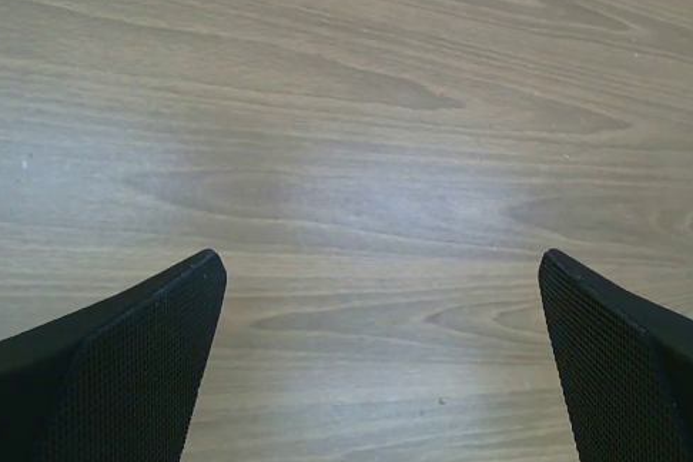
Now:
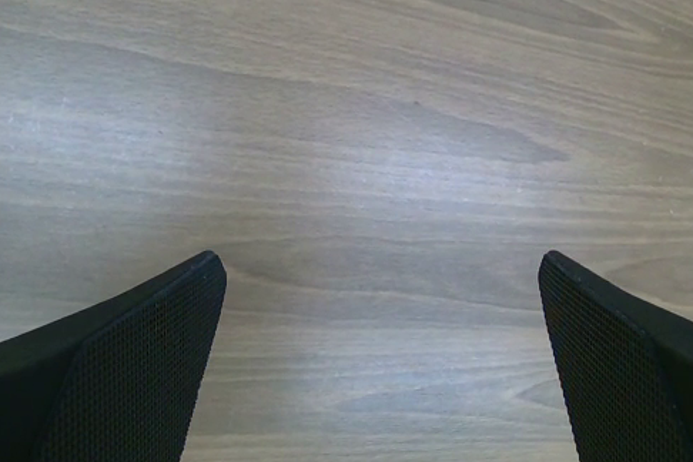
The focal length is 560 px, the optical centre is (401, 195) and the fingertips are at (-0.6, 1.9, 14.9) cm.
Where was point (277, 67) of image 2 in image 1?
[189, 23]
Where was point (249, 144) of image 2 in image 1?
[167, 88]
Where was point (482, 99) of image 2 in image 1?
[379, 52]
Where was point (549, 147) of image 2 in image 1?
[445, 96]
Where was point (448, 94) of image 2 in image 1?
[347, 48]
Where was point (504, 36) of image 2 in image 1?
out of view
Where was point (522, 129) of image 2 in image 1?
[418, 79]
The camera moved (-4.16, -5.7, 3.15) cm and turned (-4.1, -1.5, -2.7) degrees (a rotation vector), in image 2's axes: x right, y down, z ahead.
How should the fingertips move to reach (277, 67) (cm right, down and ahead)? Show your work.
In image 1: (189, 23)
Lens distortion: small
Corrected for the turn = (189, 23) rotated by (4.1, 1.5, 2.7) degrees = (210, -30)
Shift in y = -30 − 67 = -97 px
Pixels from centre = -30 − 195 = -225 px
Depth = (focal length × move down − pixels from centre × move ahead) ÷ shift = (560 × (-5.7) − (-225) × 3.15) ÷ (-97) = (-3192 − (-708.75)) ÷ (-97) = -2483.25 ÷ (-97) = 25.6 cm
Right of the camera = (x − centre x) × depth ÷ focal length = (277 − 401) × 25.6 ÷ 560 = -5.7 cm
Down from the camera = (y − centre y) × depth ÷ focal length = (67 − 195) × 25.6 ÷ 560 = -5.9 cm
From the fingertips = (right, down, depth) − fingertips = (-5.7, -5.9, 25.6) − (-0.6, 1.9, 14.9) = (-5.1, -7.8, 10.7) cm
Between the fingers? no
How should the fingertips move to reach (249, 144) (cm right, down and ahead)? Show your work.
In image 1: (167, 88)
Lens distortion: small
Corrected for the turn = (167, 88) rotated by (4.1, 1.5, 2.7) degrees = (186, 36)
Shift in y = 36 − 144 = -108 px
Pixels from centre = 36 − 195 = -159 px
Depth = (focal length × move down − pixels from centre × move ahead) ÷ shift = (560 × (-5.7) − (-159) × 3.15) ÷ (-108) = (-3192 − (-500.85)) ÷ (-108) = -2691.15 ÷ (-108) = 24.9 cm
Right of the camera = (x − centre x) × depth ÷ focal length = (249 − 401) × 24.9 ÷ 560 = -6.8 cm
Down from the camera = (y − centre y) × depth ÷ focal length = (144 − 195) × 24.9 ÷ 560 = -2.3 cm
From the fingertips = (right, down, depth) − fingertips = (-6.8, -2.3, 24.9) − (-0.6, 1.9, 14.9) = (-6.2, -4.2, 10.0) cm
Between the fingers? no
